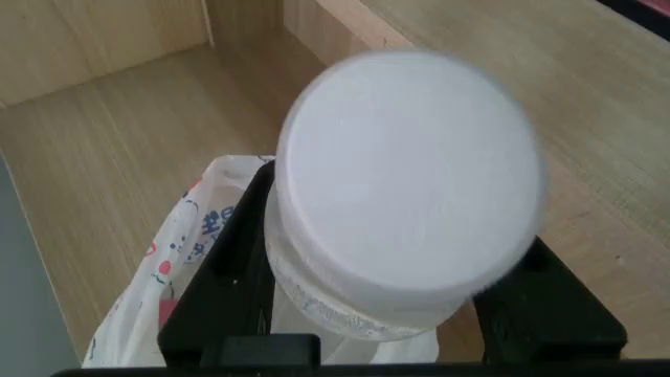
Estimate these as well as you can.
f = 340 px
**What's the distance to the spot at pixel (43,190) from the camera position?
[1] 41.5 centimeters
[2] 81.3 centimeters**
1

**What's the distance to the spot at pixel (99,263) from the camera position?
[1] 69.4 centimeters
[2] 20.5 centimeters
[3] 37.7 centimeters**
3

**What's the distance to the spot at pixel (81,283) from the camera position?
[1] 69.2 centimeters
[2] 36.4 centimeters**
2

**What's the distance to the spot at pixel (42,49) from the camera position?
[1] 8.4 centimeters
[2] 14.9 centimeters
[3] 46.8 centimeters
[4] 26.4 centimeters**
3

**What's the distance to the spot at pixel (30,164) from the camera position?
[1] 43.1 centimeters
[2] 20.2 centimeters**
1

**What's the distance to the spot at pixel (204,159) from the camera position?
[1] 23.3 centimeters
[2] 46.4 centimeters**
2

